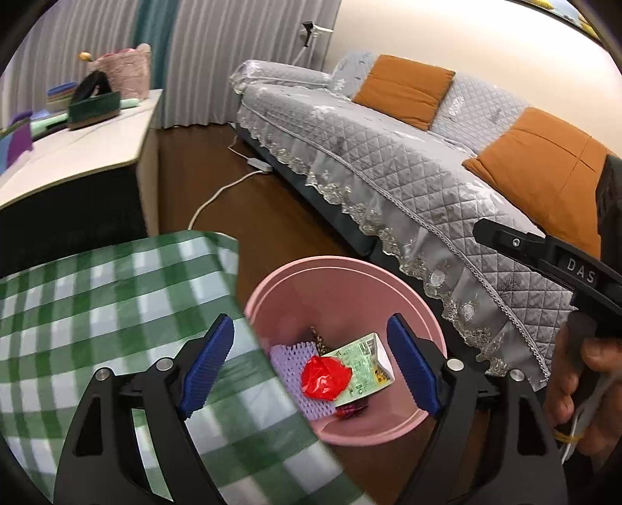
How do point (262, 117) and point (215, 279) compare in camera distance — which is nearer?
point (215, 279)

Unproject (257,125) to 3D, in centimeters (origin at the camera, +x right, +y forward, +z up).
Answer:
(-27.9, 109.8, 66.6)

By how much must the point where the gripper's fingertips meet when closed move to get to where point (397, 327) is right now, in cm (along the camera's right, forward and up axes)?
(4.0, -2.9, 0.1)

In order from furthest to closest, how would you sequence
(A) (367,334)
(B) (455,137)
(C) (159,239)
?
(B) (455,137) > (A) (367,334) > (C) (159,239)

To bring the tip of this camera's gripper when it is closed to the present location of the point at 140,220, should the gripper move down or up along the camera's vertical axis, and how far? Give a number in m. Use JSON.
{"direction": "up", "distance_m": 0.073}

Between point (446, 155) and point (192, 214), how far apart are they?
82.7cm

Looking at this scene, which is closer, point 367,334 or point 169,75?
point 367,334

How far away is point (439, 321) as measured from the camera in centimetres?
49.7

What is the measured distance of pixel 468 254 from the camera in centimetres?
40.5

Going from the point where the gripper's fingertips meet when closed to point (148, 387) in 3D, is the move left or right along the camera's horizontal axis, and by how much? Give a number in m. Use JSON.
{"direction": "left", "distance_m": 0.054}

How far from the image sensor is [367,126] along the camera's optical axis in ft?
1.87

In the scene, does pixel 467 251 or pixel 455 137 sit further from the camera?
pixel 455 137

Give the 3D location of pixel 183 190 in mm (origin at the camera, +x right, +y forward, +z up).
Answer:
(-531, 873, 261)

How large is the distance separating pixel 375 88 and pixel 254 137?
719mm

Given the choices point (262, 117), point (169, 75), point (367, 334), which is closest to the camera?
point (367, 334)

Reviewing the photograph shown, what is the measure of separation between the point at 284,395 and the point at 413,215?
18.50 inches

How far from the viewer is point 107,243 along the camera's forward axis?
206 millimetres

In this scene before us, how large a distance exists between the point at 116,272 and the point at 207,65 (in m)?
1.98

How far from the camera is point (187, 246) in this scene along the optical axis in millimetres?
241

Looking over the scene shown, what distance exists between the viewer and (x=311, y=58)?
1.61 metres

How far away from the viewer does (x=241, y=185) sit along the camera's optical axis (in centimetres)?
98.8

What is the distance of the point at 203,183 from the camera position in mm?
947

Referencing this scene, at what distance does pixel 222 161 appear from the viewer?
1.16m

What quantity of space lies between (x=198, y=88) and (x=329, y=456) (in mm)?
2167

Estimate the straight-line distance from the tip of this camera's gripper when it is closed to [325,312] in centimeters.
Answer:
26.5

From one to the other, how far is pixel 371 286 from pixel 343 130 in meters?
0.49

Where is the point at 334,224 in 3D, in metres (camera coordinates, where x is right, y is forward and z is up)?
(0.077, 0.772, 0.095)
